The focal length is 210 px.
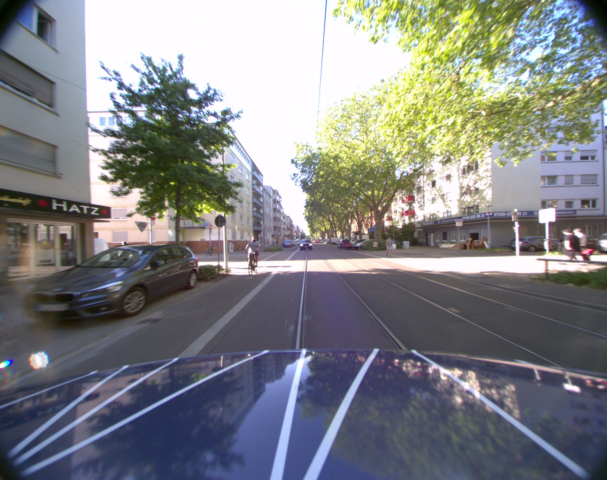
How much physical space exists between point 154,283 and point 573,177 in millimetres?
40565

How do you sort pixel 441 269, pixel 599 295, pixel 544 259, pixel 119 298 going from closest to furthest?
pixel 119 298
pixel 599 295
pixel 441 269
pixel 544 259

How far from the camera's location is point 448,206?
3244cm

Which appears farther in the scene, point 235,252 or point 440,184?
point 440,184

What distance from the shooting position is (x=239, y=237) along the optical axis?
3289cm

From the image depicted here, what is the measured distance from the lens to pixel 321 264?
1410 centimetres

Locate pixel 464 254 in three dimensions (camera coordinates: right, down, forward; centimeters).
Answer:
(1553, 116, 2074)

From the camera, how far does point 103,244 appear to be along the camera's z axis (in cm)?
1264

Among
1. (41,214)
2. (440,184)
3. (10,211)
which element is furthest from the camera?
(440,184)

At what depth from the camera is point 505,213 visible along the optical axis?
23.1 meters

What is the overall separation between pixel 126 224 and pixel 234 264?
19.3 m

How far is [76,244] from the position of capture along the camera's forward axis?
1011cm

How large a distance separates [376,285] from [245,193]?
109ft

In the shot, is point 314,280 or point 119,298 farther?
point 314,280

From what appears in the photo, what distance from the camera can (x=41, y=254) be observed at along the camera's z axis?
882 centimetres

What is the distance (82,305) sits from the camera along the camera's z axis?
3976 millimetres

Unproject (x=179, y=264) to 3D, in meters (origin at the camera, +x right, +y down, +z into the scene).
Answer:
(-3.97, 0.69, 6.76)

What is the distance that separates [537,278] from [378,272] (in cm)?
548

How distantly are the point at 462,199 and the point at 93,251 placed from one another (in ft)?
124

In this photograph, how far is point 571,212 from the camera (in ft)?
75.3

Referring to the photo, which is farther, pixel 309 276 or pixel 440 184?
pixel 440 184

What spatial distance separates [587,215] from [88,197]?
45.4 metres

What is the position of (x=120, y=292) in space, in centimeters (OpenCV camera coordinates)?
(-386, 105, 447)
